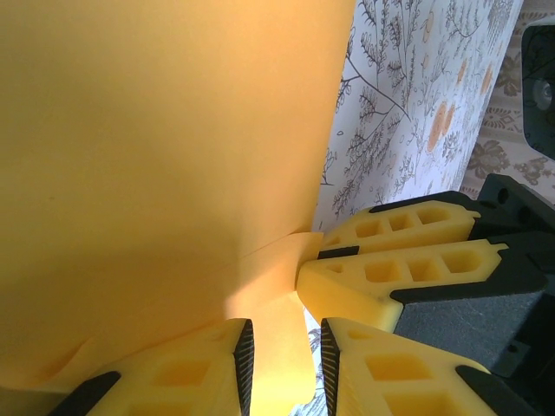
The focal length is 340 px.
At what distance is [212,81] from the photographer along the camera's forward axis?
66mm

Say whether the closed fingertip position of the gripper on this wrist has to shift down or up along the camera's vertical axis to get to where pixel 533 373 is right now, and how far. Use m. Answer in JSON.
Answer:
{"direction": "down", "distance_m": 0.018}

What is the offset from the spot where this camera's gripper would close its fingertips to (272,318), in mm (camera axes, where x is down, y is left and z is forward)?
(5, 5, 26)

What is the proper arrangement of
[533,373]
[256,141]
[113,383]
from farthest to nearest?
[533,373] > [256,141] > [113,383]

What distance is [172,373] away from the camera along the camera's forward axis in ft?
0.228

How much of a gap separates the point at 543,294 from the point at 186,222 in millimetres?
95

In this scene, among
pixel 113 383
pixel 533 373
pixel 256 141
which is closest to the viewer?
pixel 113 383

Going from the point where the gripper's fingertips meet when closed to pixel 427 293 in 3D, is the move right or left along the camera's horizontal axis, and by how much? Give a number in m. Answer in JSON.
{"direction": "right", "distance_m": 0.039}

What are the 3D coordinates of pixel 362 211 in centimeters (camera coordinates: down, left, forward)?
(0.1, -3.5, 14.2)

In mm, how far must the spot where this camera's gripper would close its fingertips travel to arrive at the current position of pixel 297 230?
36

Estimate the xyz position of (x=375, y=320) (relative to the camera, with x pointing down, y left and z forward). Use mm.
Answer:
(32, -27, 97)

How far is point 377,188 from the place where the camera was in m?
0.180

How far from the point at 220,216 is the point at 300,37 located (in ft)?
0.159

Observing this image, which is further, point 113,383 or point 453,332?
point 453,332

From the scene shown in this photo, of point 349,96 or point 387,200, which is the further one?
point 387,200

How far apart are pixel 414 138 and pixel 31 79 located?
0.670 feet

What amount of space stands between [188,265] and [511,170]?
0.625 meters

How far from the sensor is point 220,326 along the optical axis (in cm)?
8.4

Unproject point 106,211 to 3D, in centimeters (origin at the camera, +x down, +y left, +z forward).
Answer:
(0.0, 2.9, 5.6)

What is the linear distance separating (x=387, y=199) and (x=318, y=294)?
0.351 ft

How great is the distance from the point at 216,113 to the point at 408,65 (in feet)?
0.409

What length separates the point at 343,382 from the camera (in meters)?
0.068

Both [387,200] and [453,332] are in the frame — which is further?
[387,200]

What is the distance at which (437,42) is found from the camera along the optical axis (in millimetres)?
184

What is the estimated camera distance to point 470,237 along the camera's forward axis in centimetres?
11.8

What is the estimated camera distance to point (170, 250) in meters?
0.070

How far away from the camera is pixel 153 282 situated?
7.0 centimetres
